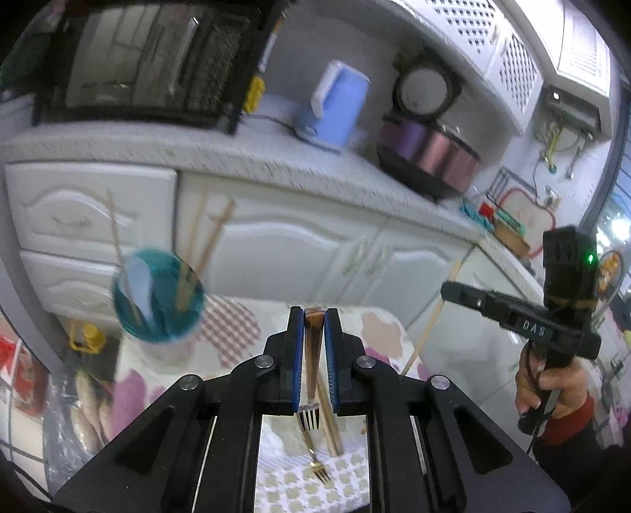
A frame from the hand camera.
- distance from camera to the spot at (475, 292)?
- approx. 18.1 cm
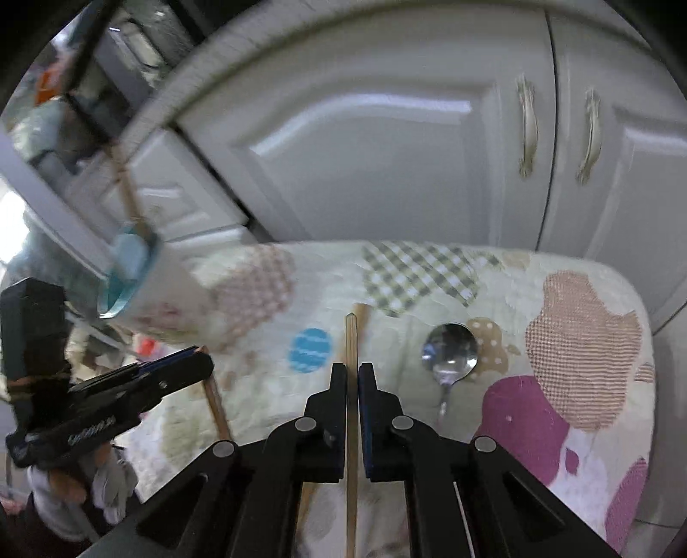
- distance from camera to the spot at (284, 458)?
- approx. 6.2 cm
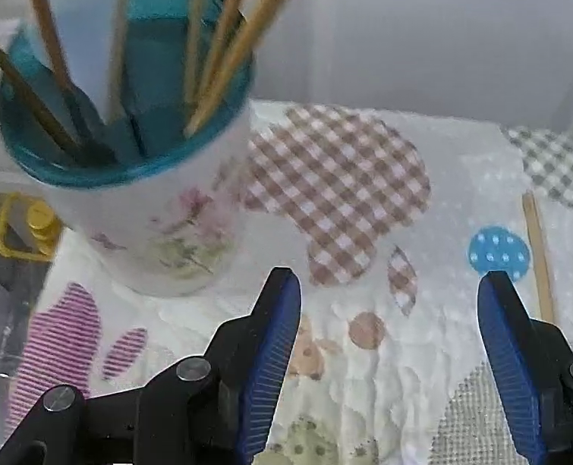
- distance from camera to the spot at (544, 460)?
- approx. 6.3 cm
